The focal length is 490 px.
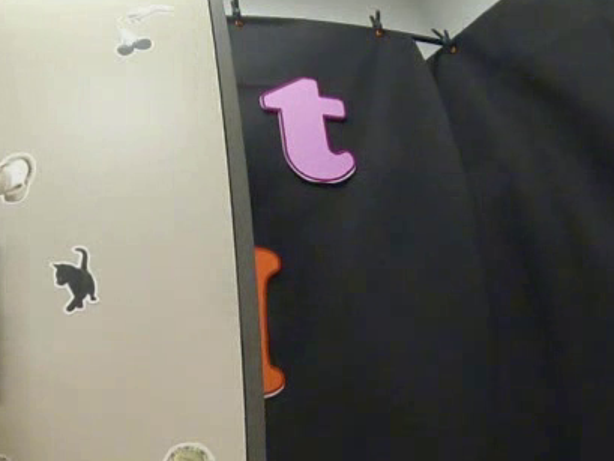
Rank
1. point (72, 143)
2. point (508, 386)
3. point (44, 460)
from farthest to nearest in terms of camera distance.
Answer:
point (508, 386), point (72, 143), point (44, 460)

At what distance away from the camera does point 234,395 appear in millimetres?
358

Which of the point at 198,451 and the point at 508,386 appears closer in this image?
the point at 198,451

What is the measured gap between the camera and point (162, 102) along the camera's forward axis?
42.4cm

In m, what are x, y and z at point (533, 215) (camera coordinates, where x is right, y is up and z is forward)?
(0.468, 0.055, 0.909)

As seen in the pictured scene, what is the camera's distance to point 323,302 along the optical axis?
864 mm

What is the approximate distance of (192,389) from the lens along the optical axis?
0.350 m

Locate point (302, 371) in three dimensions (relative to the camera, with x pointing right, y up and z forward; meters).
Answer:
(-0.001, -0.277, 0.809)

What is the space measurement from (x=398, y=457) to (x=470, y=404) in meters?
0.190

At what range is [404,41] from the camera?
1.182 m

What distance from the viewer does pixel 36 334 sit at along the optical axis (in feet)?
1.074

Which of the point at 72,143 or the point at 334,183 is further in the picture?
the point at 334,183

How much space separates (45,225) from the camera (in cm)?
35.8

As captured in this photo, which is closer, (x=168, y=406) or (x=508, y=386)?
(x=168, y=406)

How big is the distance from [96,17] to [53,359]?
41.2 centimetres

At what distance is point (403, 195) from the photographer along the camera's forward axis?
987 millimetres

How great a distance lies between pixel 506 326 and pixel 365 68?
721mm

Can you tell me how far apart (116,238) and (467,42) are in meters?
1.091

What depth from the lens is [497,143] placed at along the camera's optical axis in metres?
1.008

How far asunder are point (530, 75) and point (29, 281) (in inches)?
40.90

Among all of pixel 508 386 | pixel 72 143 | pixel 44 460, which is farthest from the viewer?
pixel 508 386

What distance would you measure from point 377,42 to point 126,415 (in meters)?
1.153

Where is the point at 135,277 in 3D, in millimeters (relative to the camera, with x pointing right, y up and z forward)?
(-137, -41, 365)
